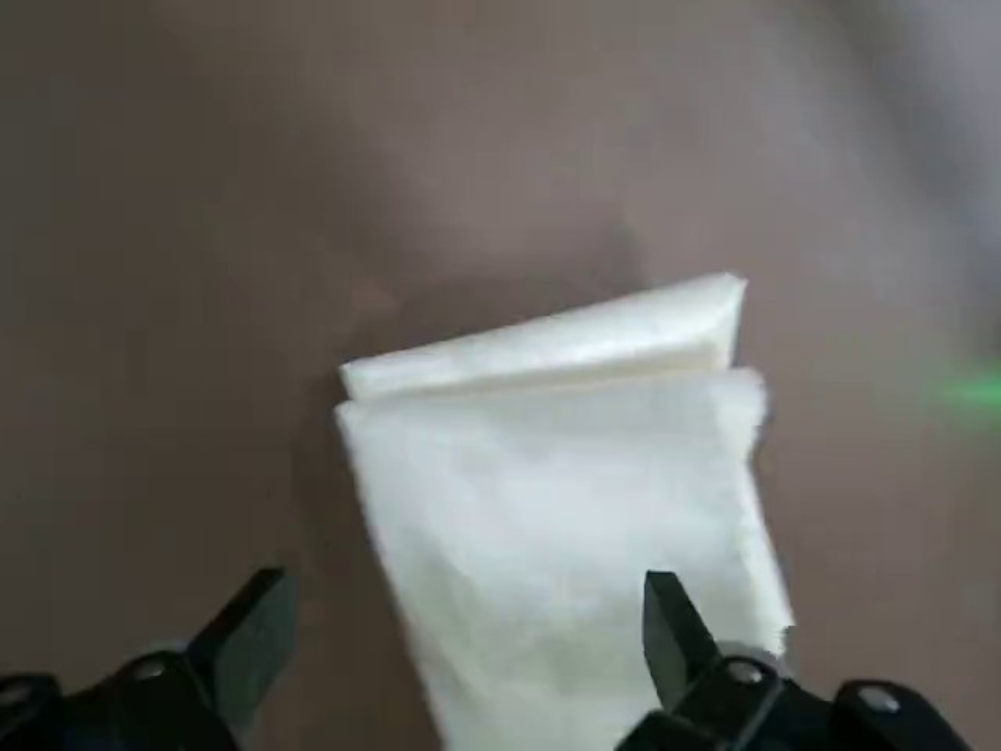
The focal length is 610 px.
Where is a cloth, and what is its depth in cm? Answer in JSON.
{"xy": [548, 460], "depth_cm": 23.7}
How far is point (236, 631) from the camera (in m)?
0.11
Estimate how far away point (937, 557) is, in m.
0.49
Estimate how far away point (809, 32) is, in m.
0.42
